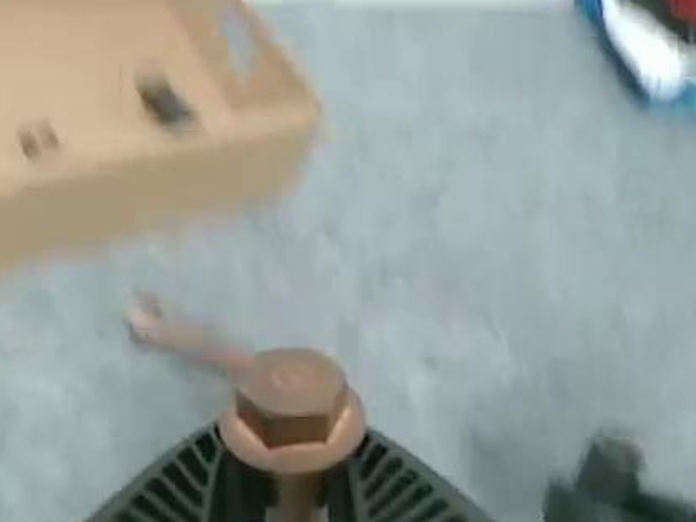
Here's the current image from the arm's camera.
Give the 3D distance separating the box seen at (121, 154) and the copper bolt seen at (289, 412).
25.9 cm.
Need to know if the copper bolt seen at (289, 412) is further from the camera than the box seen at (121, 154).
No.
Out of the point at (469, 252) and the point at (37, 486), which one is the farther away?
The point at (469, 252).
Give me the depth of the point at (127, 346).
36.3 cm.
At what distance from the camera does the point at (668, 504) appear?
26.0 cm.
